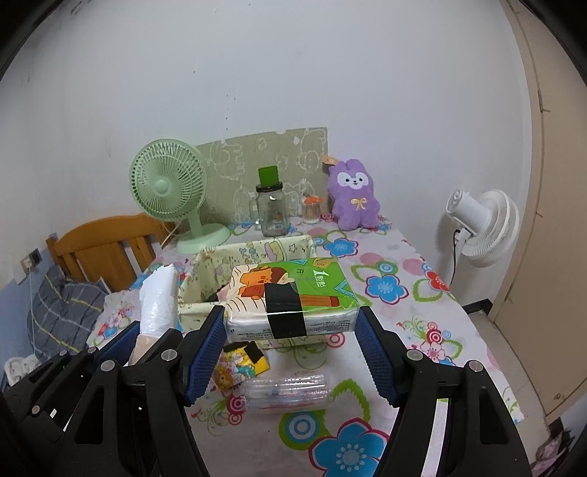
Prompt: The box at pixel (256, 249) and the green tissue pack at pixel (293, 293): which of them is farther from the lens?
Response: the box

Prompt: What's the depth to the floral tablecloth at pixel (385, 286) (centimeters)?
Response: 38.5 centimeters

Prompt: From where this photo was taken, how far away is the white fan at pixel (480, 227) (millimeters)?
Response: 549 millimeters

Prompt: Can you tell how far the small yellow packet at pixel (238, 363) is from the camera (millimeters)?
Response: 247 millimeters

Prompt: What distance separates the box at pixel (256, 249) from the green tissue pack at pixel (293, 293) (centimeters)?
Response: 27.1 centimeters

